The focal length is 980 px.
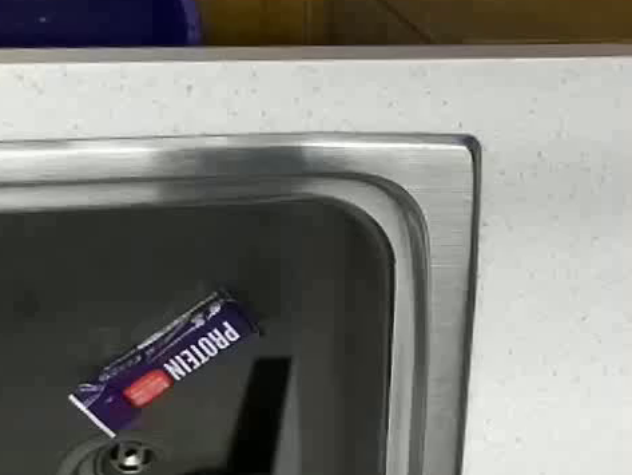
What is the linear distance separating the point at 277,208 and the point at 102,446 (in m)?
0.238

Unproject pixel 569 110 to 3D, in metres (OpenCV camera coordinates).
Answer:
(0.146, -0.073, 0.554)

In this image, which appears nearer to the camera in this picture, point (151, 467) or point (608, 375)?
point (608, 375)

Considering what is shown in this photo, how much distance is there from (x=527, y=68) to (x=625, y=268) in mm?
148

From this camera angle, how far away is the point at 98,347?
0.715 metres

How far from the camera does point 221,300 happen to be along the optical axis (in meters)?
0.704

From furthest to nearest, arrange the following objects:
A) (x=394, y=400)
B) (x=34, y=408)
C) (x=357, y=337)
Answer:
(x=34, y=408), (x=357, y=337), (x=394, y=400)

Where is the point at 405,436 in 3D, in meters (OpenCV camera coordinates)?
(0.059, 0.130, 0.628)

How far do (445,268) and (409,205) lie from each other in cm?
4.7

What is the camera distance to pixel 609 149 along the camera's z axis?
1.856ft

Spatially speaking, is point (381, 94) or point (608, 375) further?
point (608, 375)

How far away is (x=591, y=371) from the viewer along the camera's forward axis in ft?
2.056

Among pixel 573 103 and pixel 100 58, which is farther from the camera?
pixel 573 103

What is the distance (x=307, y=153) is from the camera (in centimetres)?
54.2

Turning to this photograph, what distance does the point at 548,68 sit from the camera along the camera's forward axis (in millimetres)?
542

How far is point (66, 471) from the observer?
0.755 meters

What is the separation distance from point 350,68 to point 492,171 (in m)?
0.105

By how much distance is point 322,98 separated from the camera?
1.747 feet

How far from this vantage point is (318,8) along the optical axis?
1.357 meters

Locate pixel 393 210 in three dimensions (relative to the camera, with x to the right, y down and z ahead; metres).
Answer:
(0.046, -0.015, 0.567)

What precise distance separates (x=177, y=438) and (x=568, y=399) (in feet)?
0.998

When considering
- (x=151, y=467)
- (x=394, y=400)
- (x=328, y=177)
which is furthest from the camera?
(x=151, y=467)

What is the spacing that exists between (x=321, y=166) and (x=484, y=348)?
0.536 feet
